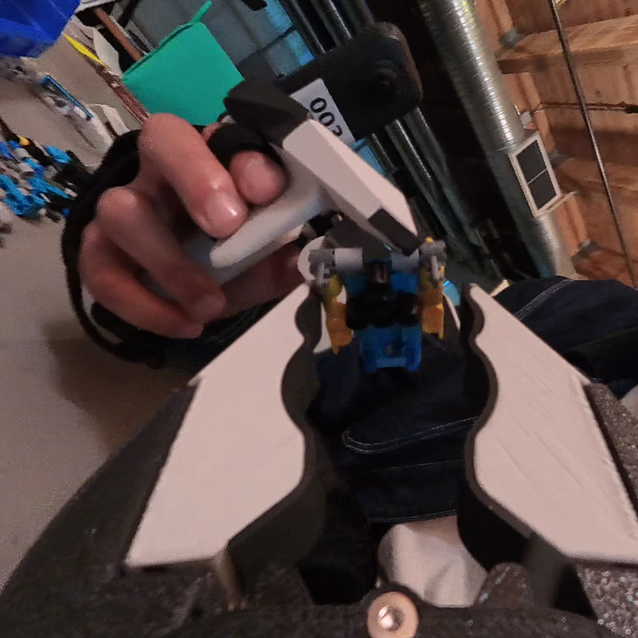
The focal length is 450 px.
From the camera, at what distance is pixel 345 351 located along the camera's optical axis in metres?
0.448

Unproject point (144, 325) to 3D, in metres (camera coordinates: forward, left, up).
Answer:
(0.211, 0.072, -0.003)

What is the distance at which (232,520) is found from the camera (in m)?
0.069

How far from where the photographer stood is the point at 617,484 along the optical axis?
0.063 meters

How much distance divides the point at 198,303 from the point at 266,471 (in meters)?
0.139

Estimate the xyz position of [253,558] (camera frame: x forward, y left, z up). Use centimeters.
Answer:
(6.7, 0.9, -3.5)

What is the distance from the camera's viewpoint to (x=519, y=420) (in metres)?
0.078

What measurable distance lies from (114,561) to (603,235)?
5.359 metres

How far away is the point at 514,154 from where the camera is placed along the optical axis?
360.4cm

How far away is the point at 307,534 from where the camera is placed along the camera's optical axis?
73 millimetres

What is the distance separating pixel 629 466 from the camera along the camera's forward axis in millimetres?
66

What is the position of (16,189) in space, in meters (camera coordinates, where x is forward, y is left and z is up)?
(0.325, 0.185, 0.081)

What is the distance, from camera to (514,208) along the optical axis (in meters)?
4.090

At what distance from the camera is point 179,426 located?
88 millimetres
